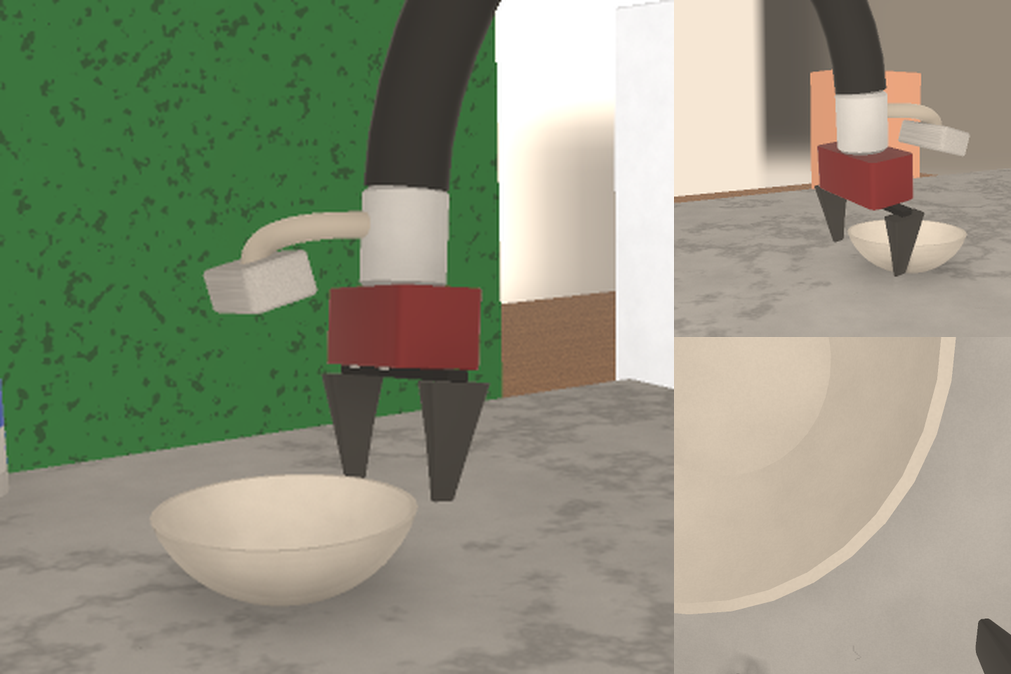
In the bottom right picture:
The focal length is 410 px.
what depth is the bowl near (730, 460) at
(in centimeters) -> 13cm.
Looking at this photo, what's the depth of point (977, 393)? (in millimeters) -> 123mm.
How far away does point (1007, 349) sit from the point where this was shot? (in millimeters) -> 119mm.
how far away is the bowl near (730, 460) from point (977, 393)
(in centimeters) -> 8cm.
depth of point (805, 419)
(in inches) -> 5in.
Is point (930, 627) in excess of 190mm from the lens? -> Nope.
